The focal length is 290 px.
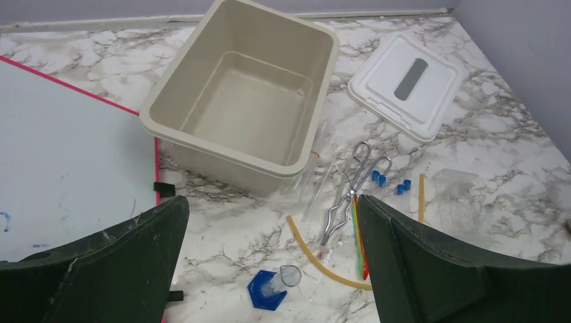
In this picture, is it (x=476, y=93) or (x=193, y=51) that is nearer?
(x=193, y=51)

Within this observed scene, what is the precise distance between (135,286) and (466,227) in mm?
587

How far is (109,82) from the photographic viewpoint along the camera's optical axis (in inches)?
20.63

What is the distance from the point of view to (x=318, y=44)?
50.2cm

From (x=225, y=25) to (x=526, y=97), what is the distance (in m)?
0.772

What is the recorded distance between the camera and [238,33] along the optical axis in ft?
1.727

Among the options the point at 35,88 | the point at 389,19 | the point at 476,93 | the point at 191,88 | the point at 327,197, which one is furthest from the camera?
the point at 389,19

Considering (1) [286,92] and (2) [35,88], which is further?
(1) [286,92]

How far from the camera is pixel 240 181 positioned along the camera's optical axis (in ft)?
1.420

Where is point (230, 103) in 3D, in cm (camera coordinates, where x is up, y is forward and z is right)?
(11.7, 55.2, -10.9)

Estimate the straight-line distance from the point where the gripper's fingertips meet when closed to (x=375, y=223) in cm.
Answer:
5.2

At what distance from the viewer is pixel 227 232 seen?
446 millimetres

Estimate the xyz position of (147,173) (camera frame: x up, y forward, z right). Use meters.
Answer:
(-0.013, 0.418, -0.203)

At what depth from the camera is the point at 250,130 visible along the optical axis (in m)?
0.533

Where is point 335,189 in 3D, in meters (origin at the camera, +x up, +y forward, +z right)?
(-0.043, 0.517, 0.084)

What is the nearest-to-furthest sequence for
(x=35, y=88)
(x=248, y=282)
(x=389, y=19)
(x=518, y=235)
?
(x=35, y=88)
(x=248, y=282)
(x=518, y=235)
(x=389, y=19)

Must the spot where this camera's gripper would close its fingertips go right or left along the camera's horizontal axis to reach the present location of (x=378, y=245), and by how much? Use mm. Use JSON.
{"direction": "right", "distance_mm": 44}

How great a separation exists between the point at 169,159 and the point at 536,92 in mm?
885

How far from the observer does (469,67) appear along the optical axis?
76.6cm

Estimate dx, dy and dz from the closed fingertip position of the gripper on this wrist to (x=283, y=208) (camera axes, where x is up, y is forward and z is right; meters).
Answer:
(-0.054, 0.332, 0.000)

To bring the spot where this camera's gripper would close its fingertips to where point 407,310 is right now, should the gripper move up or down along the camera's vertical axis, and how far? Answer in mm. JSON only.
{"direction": "down", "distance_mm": 27}

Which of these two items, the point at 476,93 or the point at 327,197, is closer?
the point at 327,197

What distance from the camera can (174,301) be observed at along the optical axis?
1.225 ft

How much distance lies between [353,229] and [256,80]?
343 mm

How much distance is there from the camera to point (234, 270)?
423mm

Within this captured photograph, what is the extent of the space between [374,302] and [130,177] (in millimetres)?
398

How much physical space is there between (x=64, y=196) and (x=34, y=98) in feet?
0.387
